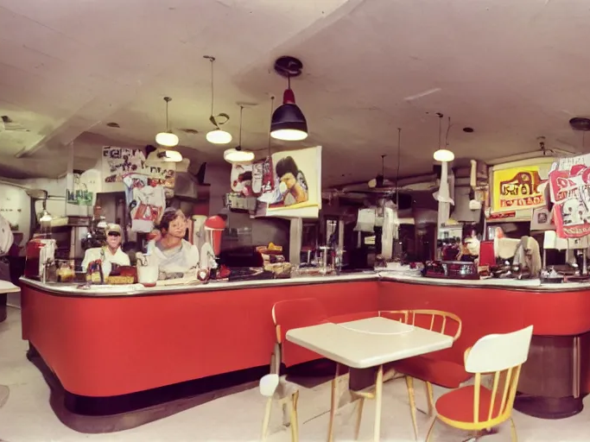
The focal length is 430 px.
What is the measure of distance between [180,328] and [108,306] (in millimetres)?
594

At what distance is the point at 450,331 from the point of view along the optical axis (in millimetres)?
3894

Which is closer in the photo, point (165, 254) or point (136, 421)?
point (136, 421)

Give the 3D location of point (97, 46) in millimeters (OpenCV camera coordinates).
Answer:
(-1634, -1460, 3741)

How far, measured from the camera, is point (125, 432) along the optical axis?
10.7ft

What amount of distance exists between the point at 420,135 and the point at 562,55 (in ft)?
8.98

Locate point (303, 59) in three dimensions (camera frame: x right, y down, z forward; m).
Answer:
(0.09, -1.52, 4.04)

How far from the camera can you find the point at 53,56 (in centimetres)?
391

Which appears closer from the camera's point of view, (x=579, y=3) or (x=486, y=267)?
(x=579, y=3)

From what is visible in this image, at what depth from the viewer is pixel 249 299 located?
400cm

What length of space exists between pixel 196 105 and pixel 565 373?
15.6 ft

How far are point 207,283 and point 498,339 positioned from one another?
8.32 feet

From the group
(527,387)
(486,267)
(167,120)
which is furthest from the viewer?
(167,120)

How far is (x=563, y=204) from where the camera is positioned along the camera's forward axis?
12.2 ft

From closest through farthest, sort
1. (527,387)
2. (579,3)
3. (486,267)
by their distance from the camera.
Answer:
(579,3), (527,387), (486,267)

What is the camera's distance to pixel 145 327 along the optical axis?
3461mm

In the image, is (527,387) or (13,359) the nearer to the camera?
(527,387)

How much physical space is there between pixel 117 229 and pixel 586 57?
4627mm

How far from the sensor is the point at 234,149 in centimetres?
540

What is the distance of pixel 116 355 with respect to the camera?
11.0 feet

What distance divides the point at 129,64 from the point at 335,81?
6.52 ft

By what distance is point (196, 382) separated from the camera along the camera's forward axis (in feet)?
12.3

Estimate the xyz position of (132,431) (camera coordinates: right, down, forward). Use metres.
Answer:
(-1.18, 1.55, 3.27)
